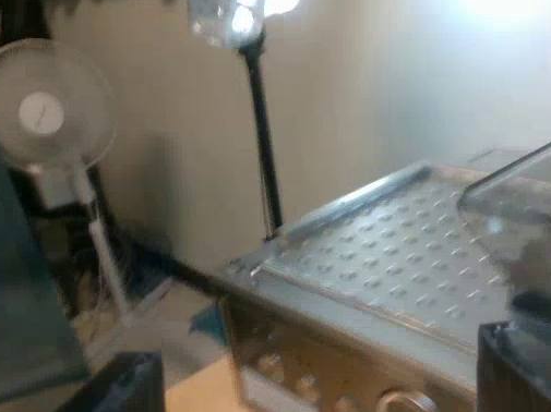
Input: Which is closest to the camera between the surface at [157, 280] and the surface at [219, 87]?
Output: the surface at [219, 87]
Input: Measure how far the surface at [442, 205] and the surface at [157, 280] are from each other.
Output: 2.6 m
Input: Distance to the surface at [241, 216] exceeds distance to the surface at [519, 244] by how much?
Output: 1.9 m
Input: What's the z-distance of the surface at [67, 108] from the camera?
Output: 2.4 m
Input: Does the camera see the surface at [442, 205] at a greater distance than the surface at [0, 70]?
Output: no
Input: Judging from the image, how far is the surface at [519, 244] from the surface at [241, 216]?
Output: 1.9 m
